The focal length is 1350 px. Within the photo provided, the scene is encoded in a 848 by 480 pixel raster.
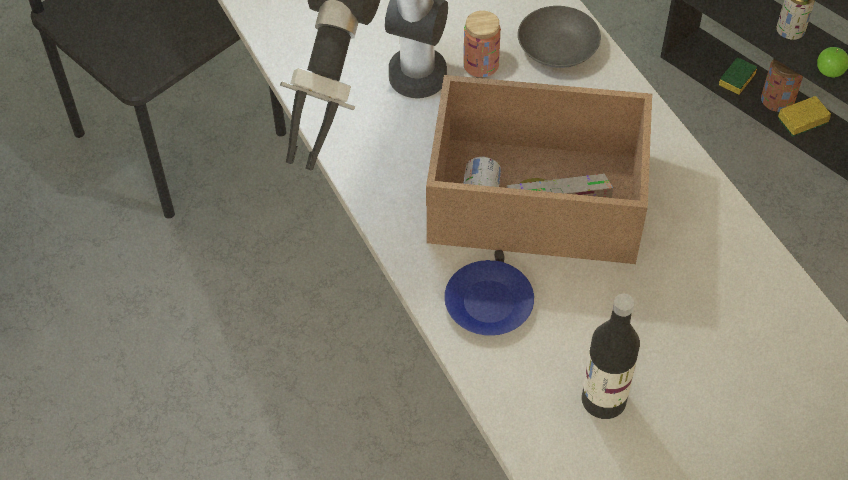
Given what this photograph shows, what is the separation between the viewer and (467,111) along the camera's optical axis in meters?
2.537

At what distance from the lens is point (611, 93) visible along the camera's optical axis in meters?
2.453

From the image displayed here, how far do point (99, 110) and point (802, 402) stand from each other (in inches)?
84.18

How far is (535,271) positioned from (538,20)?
0.605 metres

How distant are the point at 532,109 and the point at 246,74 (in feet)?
4.638

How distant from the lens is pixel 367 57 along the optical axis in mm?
2741

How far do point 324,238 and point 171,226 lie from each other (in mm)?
391

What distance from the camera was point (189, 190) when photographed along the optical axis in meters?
3.493

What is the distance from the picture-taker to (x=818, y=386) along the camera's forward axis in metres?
2.292

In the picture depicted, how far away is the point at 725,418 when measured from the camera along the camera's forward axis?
88.93 inches

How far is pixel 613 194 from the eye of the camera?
2.530 meters

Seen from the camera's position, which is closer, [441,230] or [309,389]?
[441,230]

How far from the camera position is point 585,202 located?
2.313 meters

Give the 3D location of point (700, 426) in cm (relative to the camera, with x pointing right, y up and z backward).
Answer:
(45.9, -31.0, -225.0)

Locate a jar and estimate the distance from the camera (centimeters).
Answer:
[481,43], 262.1 centimeters

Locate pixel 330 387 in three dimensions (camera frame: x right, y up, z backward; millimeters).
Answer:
(-218, -343, -3152)

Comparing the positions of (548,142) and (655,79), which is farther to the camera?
(655,79)

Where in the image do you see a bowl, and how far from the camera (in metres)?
(559, 36), 2.765 metres

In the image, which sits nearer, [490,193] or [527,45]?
[490,193]
